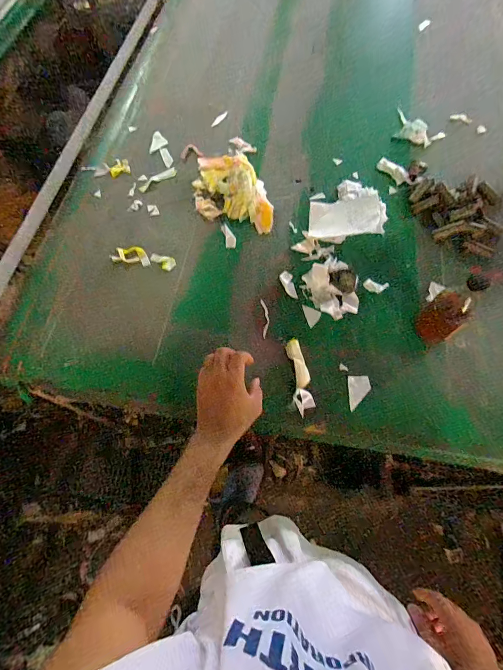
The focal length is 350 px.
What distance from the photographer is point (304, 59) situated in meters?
1.005

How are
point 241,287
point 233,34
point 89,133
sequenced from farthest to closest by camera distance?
point 233,34 → point 89,133 → point 241,287

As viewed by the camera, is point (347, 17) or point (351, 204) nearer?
point (351, 204)

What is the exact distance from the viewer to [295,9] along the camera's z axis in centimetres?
108.4

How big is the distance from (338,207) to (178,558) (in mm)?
717

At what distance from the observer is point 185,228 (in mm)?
781

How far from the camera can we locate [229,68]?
0.981m

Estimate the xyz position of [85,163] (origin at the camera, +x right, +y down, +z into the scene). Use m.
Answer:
(-0.406, -0.420, 0.854)

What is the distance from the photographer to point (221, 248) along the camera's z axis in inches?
29.79

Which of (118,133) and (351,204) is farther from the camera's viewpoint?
(118,133)

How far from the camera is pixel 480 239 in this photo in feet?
2.445

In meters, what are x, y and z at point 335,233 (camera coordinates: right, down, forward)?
(0.181, -0.218, 0.753)

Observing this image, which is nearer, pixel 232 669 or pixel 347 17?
pixel 232 669

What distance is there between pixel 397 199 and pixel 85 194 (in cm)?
72.5

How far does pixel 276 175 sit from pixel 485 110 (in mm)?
549

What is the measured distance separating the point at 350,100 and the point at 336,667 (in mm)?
1137

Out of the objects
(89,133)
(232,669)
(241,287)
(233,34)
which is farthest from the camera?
(233,34)

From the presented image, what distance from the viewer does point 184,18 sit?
3.499 feet

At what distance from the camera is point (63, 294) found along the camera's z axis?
0.728m

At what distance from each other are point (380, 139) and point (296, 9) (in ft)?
1.928

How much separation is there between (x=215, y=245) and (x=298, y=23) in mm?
842

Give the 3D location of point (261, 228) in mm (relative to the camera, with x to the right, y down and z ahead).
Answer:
(22, -237, 779)

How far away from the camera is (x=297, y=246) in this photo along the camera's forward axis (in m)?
0.758
